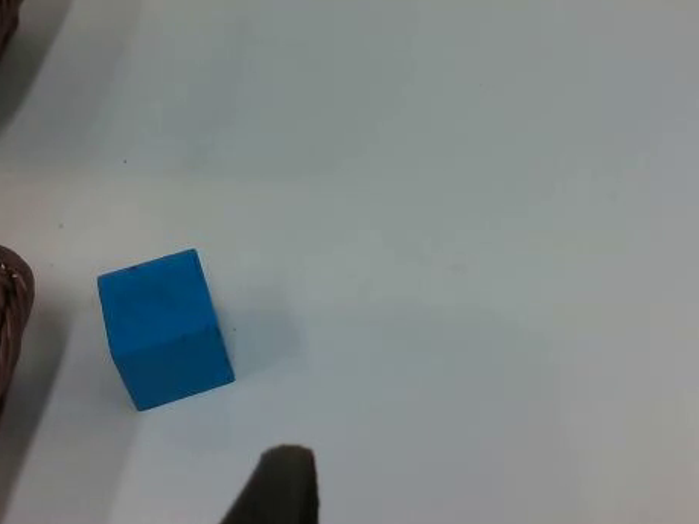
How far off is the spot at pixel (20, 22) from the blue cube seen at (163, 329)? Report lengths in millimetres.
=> Around 345 millimetres
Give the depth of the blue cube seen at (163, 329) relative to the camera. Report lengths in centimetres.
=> Around 41.8 centimetres
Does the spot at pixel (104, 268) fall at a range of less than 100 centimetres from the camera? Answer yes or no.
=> Yes
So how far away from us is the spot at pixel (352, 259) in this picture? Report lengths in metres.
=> Around 0.496 metres
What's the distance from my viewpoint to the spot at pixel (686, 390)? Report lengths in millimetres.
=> Around 432 millimetres
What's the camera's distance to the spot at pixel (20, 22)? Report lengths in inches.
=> Around 25.9 inches
